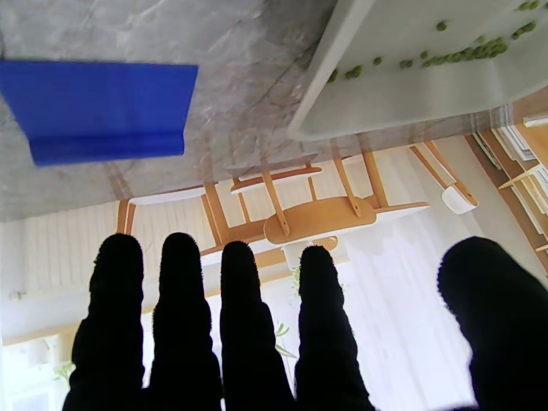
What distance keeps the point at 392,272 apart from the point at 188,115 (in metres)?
0.362

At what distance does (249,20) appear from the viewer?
0.174 meters

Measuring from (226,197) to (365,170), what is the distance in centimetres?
23.7

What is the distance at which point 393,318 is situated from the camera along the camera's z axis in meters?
0.437

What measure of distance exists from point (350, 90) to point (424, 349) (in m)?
0.361

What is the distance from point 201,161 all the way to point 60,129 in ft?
0.586

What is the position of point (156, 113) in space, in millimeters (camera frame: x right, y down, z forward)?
(-89, -69, 233)

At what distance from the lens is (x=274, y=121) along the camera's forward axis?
12.51 inches

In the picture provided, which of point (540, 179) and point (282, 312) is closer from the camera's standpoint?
point (282, 312)

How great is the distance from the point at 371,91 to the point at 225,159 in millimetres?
201

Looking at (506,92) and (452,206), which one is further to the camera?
(452,206)

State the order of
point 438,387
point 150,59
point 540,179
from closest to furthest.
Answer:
1. point 150,59
2. point 438,387
3. point 540,179

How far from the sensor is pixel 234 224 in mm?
479

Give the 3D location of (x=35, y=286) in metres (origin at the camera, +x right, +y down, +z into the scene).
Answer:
(-0.331, 0.113, 0.418)

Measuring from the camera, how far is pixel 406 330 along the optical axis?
1.415 feet

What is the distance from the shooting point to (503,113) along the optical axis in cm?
50.0

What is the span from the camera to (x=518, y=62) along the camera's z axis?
0.267 metres

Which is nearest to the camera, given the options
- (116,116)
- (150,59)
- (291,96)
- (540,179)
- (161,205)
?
(150,59)

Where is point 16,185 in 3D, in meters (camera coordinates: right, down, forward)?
(-0.276, -0.021, 0.323)

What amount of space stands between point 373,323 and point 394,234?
0.139 meters

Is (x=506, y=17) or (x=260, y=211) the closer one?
(x=506, y=17)

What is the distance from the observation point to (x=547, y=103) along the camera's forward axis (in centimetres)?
49.5

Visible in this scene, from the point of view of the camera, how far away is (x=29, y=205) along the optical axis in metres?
0.398
